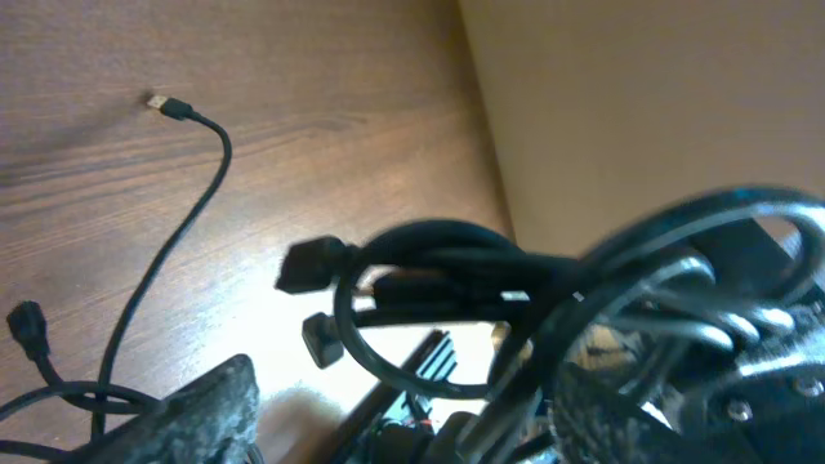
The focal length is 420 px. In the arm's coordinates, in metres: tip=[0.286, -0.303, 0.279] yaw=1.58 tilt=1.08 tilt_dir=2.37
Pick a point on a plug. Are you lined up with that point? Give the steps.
Plug: pixel (27, 321)
Where the gripper would land if lowered straight down: (53, 342)
Offset right in the picture ~ -0.015 m
Offset up in the picture ~ 0.013 m
Picture right, in the arm's axes = (cos(yaw), sin(yaw)) = (cos(1.58), sin(1.58)) = (-0.009, 1.000)
Picture up, in the arm's axes = (-sin(yaw), cos(yaw)) = (-1.000, -0.009)
Move = offset right * picture right + offset up * picture up = -0.015 * (-0.009, 1.000) + 0.013 * (-1.000, -0.009) = (-0.013, -0.015) m
Target = tip + move = (0.286, -0.303) + (-0.013, -0.015) = (0.273, -0.318) m
Distance to move = sqrt((-0.013)**2 + (-0.015)**2) = 0.01985 m
Lined up (within 0.02 m)? 0.01985 < 0.02, so yes
